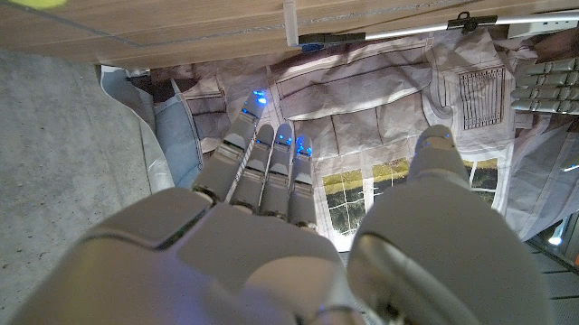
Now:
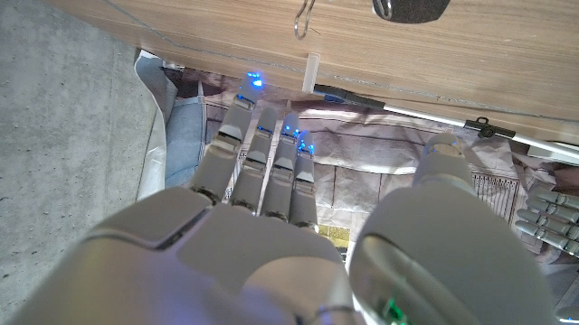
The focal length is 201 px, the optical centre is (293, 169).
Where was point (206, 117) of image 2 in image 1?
[191, 114]
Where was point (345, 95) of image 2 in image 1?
[323, 39]
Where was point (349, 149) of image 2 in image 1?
[339, 94]
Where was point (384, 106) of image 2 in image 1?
[365, 37]
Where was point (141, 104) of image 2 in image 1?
[123, 123]
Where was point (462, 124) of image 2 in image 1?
[445, 26]
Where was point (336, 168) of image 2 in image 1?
[332, 117]
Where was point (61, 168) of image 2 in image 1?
[79, 210]
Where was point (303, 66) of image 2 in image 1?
[278, 20]
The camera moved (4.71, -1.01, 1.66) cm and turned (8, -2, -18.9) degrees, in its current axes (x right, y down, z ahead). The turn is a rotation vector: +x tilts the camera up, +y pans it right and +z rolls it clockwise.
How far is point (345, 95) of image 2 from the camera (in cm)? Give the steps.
Same point in image 1: (323, 39)
Lens distortion: small, but non-square pixels can throw off triangulation
Depth ≈ 56.9 cm
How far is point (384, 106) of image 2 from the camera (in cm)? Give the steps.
Same point in image 1: (365, 37)
Lens distortion: small, but non-square pixels can throw off triangulation
Depth ≈ 54.3 cm
